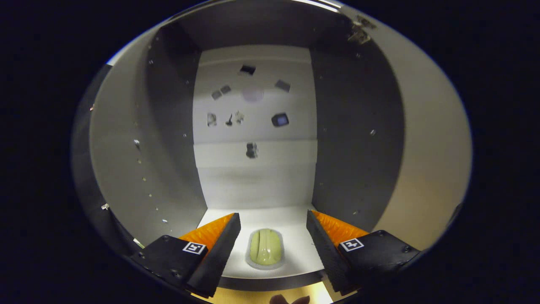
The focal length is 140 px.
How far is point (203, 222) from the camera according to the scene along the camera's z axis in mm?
293

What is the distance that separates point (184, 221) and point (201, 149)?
20.7 centimetres

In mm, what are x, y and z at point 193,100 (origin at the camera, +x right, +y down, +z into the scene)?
(-218, -178, 303)

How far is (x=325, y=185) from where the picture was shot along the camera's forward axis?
0.310 metres

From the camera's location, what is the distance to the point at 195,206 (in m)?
0.292

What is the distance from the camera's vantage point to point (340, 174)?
252mm

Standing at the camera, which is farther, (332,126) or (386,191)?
(332,126)

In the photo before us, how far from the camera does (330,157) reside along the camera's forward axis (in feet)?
0.956

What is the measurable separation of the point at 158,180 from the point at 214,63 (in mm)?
373

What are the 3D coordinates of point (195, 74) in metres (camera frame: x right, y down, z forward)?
(-0.229, -0.279, 0.285)

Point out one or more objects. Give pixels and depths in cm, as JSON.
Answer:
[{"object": "back wall", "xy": [255, 126], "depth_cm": 33.6}, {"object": "cabinet", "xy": [257, 186], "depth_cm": 35.5}]

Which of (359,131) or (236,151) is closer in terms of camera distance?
(359,131)

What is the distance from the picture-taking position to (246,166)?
1.112 ft

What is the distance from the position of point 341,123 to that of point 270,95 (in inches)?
7.72

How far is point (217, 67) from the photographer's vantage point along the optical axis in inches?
11.25

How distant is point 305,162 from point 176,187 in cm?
31.6

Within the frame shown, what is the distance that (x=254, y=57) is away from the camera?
0.948 feet

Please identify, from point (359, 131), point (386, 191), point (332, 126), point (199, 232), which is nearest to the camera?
point (199, 232)
